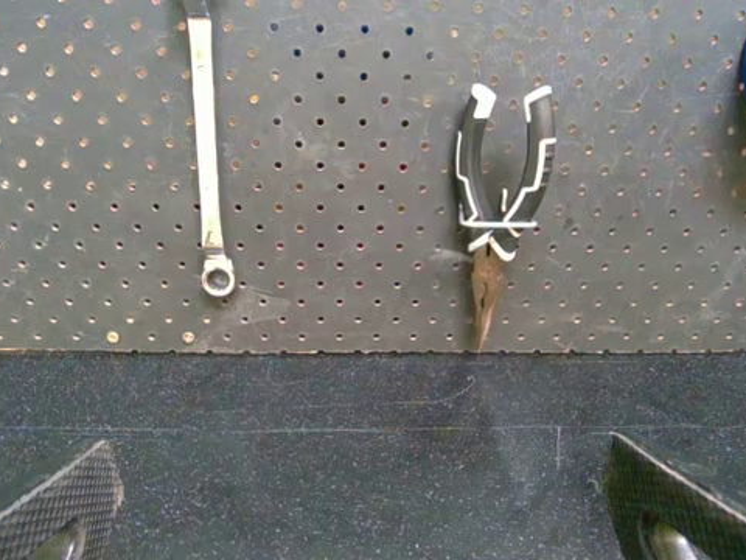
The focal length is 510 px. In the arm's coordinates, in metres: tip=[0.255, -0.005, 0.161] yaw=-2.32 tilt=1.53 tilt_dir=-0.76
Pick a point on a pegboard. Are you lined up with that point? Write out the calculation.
Pegboard: pixel (33, 220)
Where the gripper would land if it went straight down: below the image
Gap right in the image ≈ -0.211 m
Gap up in the image ≈ 0.217 m
Image right, in the arm's axes = (cos(yaw), sin(yaw)) = (cos(-2.32), sin(-2.32)) = (-0.681, -0.732)
Image up, in the arm's axes = (-sin(yaw), cos(yaw)) = (0.732, -0.681)
Move = gap right · image right + gap up · image up = -0.211 · (-0.681, -0.732) + 0.217 · (0.732, -0.681) = (0.303, 0.007) m
Target = tip + move = (0.255, -0.005) + (0.303, 0.007) = (0.558, 0.002) m
Length of the move = √(0.303² + 0.007²) = 0.303 m
Lined up (within 0.02 m)? 0.303 ≥ 0.02, so no
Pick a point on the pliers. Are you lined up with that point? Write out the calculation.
Pliers: pixel (499, 209)
Where the gripper would land if it went straight down: below the image
Gap right in the image ≈ 0.085 m
Gap up in the image ≈ 0.245 m
Image right, in the arm's axes = (cos(yaw), sin(yaw)) = (cos(-2.32), sin(-2.32)) = (-0.681, -0.732)
Image up, in the arm's axes = (-sin(yaw), cos(yaw)) = (0.732, -0.681)
Move = gap right · image right + gap up · image up = 0.085 · (-0.681, -0.732) + 0.245 · (0.732, -0.681) = (0.121, -0.229) m
Target = tip + move = (0.255, -0.005) + (0.121, -0.229) = (0.376, -0.234) m
Length of the move = √(0.121² + (-0.229)²) = 0.259 m
Lined up (within 0.02 m)? 0.259 ≥ 0.02, so no
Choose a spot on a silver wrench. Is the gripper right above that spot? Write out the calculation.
Silver wrench: pixel (219, 271)
Where the gripper would land if it went straight down: below the image
Gap right in the image ≈ -0.095 m
Gap up in the image ≈ 0.222 m
Image right, in the arm's axes = (cos(yaw), sin(yaw)) = (cos(-2.32), sin(-2.32)) = (-0.681, -0.732)
Image up, in the arm's axes = (-sin(yaw), cos(yaw)) = (0.732, -0.681)
Move = gap right · image right + gap up · image up = -0.095 · (-0.681, -0.732) + 0.222 · (0.732, -0.681) = (0.227, -0.082) m
Target = tip + move = (0.255, -0.005) + (0.227, -0.082) = (0.482, -0.087) m
Length of the move = √(0.227² + (-0.082)²) = 0.241 m
Lined up (within 0.02 m)? 0.241 ≥ 0.02, so no
